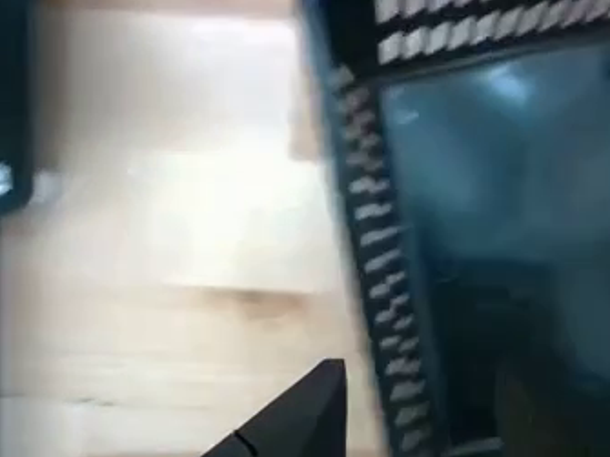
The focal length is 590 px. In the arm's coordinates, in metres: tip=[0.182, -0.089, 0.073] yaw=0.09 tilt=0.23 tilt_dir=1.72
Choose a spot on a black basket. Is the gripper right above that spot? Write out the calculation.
Black basket: at (561, 84)
Going straight down, the gripper lands at: (405, 323)
Gap right in the picture ~ 0.052 m
Gap up in the picture ~ 0.073 m
Picture right, in the arm's axes = (cos(yaw), sin(yaw)) = (cos(0.09), sin(0.09)) = (0.996, 0.090)
Picture up, in the arm's axes = (-sin(yaw), cos(yaw)) = (-0.090, 0.996)
Move = gap right * picture right + gap up * picture up = 0.052 * (0.996, 0.090) + 0.073 * (-0.090, 0.996) = (0.045, 0.077) m
New position = tip + move = (0.182, -0.089) + (0.045, 0.077) = (0.227, -0.012) m
Length of the move = sqrt(0.045**2 + 0.077**2) = 0.089 m
Lined up (within 0.02 m)? 0.089 >= 0.02, so no
